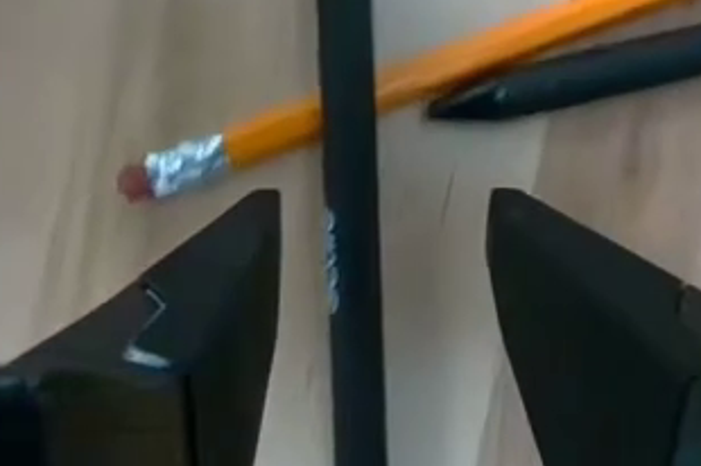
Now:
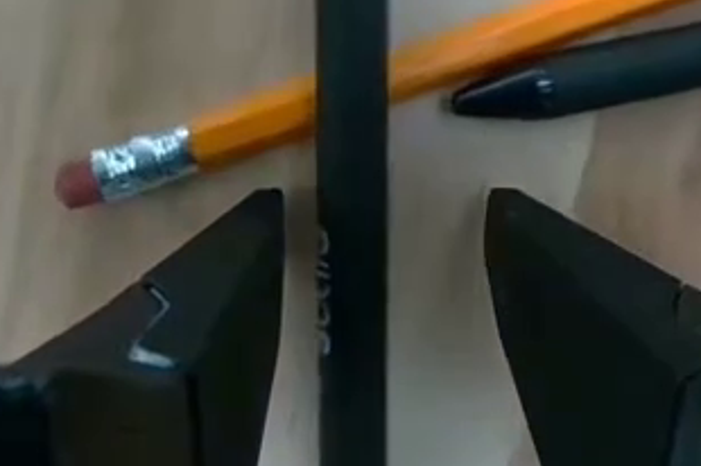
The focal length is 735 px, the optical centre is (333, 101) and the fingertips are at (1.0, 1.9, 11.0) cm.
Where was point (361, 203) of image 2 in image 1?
[357, 198]
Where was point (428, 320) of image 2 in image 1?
[416, 289]
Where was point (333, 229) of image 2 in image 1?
[337, 212]
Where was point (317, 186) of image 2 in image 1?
[323, 182]
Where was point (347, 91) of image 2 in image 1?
[344, 108]
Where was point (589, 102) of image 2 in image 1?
[541, 108]
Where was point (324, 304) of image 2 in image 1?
[333, 269]
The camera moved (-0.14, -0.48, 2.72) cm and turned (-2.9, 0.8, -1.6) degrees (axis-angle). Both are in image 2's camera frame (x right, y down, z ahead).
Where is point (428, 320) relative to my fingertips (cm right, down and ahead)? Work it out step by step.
Same point in image 1: (416, 289)
Lens distortion: small
Corrected for the turn = (416, 289) rotated by (2.9, -0.8, 1.6) degrees = (400, 252)
Disparity in y = 252 - 320 = -68 px
Pixels from centre = 252 - 101 = 151 px
Depth = (focal length * move down - pixels from centre * move ahead) / disparity = (735 * (-0.48) - 151 * 2.72) / (-68) = (-352.8 - 410.72) / (-68) = -763.52 / (-68) = 11.2 cm
Right of the camera = (x - centre x) * depth / focal length = (428 - 333) * 11.2 / 735 = 1.4 cm
Down from the camera = (y - centre y) * depth / focal length = (320 - 101) * 11.2 / 735 = 3.3 cm
From the fingertips = (right, down, depth) - fingertips = (1.4, 3.3, 11.2) - (1.0, 1.9, 11.0) = (0.4, 1.4, 0.2) cm
Between the fingers? maybe
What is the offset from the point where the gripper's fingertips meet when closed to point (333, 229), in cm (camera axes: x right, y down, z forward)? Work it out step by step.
Same point in image 1: (337, 212)
Lens distortion: small
Corrected for the turn = (337, 212) rotated by (2.9, -0.8, 1.6) degrees = (324, 174)
Disparity in y = 174 - 229 = -55 px
Pixels from centre = 174 - 101 = 73 px
Depth = (focal length * move down - pixels from centre * move ahead) / disparity = (735 * (-0.48) - 73 * 2.72) / (-55) = (-352.8 - 198.56) / (-55) = -551.36 / (-55) = 10.0 cm
Right of the camera = (x - centre x) * depth / focal length = (333 - 333) * 10.0 / 735 = 0.0 cm
Down from the camera = (y - centre y) * depth / focal length = (229 - 101) * 10.0 / 735 = 1.7 cm
From the fingertips = (right, down, depth) - fingertips = (0.0, 1.7, 10.0) - (1.0, 1.9, 11.0) = (-1.0, -0.2, -1.0) cm
Between the fingers? yes
